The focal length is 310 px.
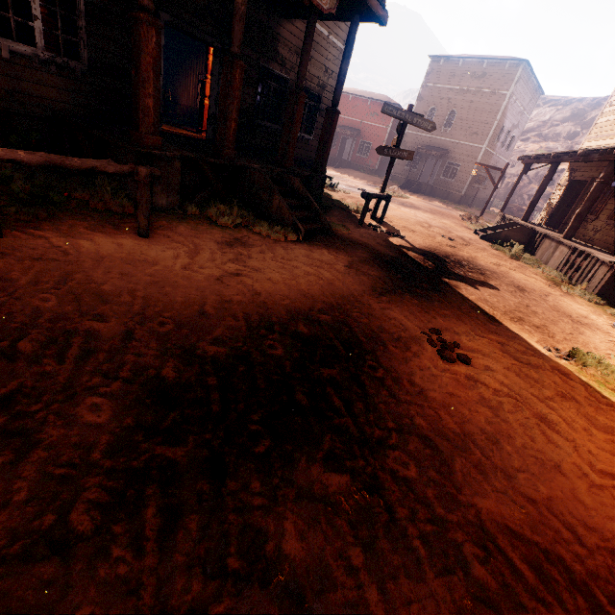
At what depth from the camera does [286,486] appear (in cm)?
175

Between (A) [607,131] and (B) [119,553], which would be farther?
(A) [607,131]

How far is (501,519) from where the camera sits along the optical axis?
1.91 meters

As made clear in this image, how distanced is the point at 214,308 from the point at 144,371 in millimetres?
1068

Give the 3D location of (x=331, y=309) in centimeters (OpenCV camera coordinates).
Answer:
(29, 3, 382)

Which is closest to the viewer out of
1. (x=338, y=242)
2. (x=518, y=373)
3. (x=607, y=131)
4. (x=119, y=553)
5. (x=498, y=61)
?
(x=119, y=553)

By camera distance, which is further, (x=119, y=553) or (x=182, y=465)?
(x=182, y=465)

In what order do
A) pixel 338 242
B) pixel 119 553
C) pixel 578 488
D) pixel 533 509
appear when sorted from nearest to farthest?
pixel 119 553 < pixel 533 509 < pixel 578 488 < pixel 338 242

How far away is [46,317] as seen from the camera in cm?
246

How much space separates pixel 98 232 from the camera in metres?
4.12

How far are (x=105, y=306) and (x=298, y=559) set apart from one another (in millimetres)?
2516

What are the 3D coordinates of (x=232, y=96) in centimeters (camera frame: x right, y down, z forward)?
(-141, -394, 574)

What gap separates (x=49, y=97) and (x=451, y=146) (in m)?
31.1

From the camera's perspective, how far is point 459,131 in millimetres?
27812

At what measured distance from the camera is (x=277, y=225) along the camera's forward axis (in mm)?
6516

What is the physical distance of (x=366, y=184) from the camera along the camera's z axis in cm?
2255

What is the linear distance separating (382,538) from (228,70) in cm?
702

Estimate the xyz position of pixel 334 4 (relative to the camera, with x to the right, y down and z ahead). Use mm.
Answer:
(540, -5977, 6062)

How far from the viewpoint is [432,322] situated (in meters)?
4.24

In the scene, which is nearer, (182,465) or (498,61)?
(182,465)

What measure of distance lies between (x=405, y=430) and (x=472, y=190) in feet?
110

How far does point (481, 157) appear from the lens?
2727cm

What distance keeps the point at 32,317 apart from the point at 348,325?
2899 mm
